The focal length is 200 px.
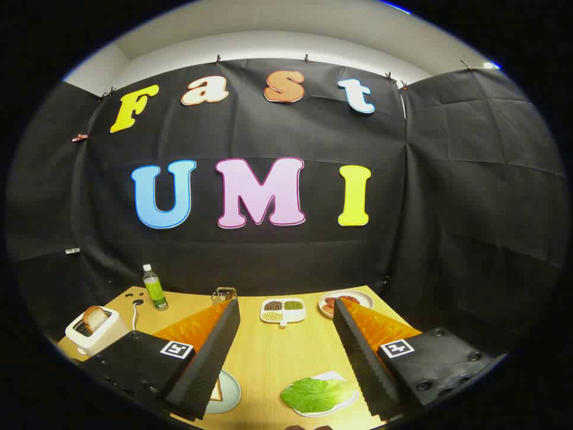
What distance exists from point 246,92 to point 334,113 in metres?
0.438

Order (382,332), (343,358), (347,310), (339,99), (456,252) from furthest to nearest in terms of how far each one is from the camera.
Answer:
(339,99) → (456,252) → (343,358) → (347,310) → (382,332)

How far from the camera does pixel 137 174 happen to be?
70.8cm

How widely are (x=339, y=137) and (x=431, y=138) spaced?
1.775 feet

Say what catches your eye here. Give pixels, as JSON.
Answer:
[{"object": "white tray", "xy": [341, 405]}, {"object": "plate", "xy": [231, 391]}]

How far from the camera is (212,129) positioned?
0.742 m

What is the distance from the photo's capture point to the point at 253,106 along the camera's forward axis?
0.754 m

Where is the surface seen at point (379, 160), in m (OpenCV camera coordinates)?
(0.465, -0.316, 0.870)

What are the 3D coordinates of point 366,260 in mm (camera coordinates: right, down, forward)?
(398, 259, 898)

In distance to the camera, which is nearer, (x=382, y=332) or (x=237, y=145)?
(x=382, y=332)

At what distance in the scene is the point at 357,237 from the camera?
87.7 centimetres

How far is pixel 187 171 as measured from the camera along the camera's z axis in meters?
0.745

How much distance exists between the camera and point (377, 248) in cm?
90.5

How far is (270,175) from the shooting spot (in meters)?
0.790

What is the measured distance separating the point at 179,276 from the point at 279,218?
1.847 feet

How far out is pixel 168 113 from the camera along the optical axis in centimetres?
70.2

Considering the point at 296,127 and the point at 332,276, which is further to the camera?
the point at 332,276

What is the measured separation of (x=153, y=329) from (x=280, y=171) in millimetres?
854
